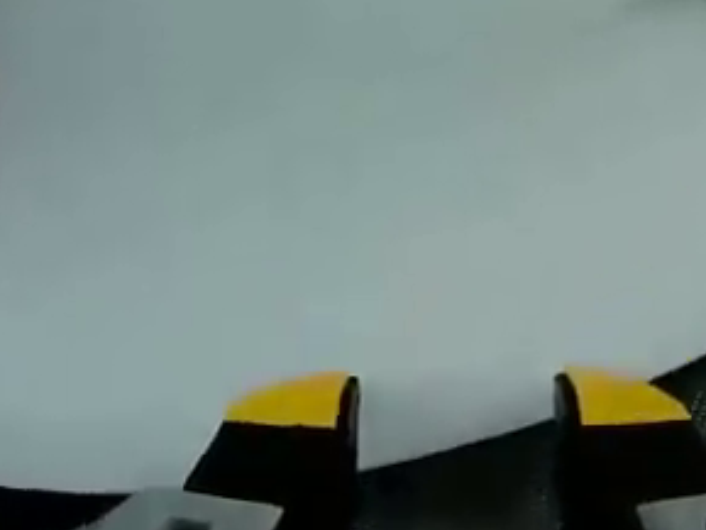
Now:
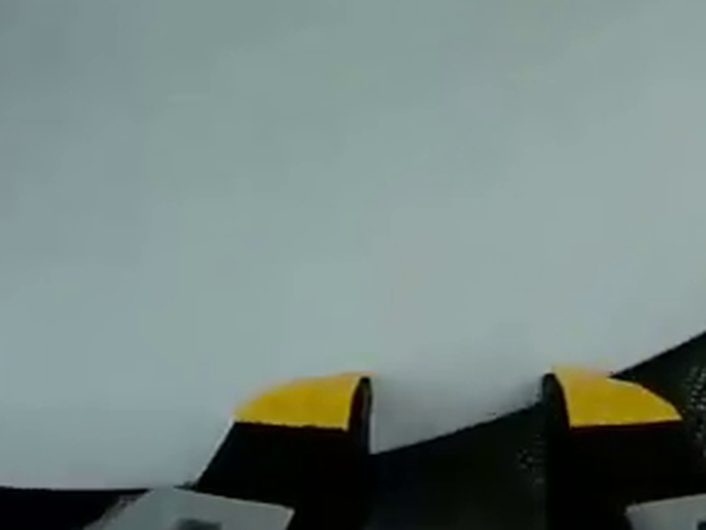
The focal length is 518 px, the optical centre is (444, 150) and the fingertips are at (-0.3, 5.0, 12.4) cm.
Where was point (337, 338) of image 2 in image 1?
[344, 350]
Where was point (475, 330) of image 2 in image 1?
[480, 348]
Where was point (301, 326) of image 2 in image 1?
[310, 341]
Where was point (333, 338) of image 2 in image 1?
[339, 350]
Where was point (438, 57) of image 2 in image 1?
[448, 97]
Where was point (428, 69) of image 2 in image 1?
[439, 108]
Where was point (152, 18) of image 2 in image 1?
[172, 47]
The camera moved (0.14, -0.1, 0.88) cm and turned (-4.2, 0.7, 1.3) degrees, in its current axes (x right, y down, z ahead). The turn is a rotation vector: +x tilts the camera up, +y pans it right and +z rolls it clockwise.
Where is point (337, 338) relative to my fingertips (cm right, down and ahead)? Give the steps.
Match in image 1: (344, 350)
Lens distortion: too large to triangulate
Depth by eye ≈ 13.1 cm
Right of the camera ≈ -2.9 cm
Down from the camera ≈ 5.1 cm
From the fingertips = (right, down, depth) - fingertips = (-2.9, 5.1, 13.1) - (-0.3, 5.0, 12.4) = (-2.6, 0.1, 0.7) cm
Would closing now pinch that exact spot? maybe
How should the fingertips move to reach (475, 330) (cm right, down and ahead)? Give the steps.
Match in image 1: (480, 348)
Lens distortion: too large to triangulate
Depth by eye ≈ 13.1 cm
Right of the camera ≈ 0.8 cm
Down from the camera ≈ 4.8 cm
From the fingertips = (right, down, depth) - fingertips = (0.8, 4.8, 13.1) - (-0.3, 5.0, 12.4) = (1.1, -0.2, 0.7) cm
Would closing now pinch that exact spot? maybe
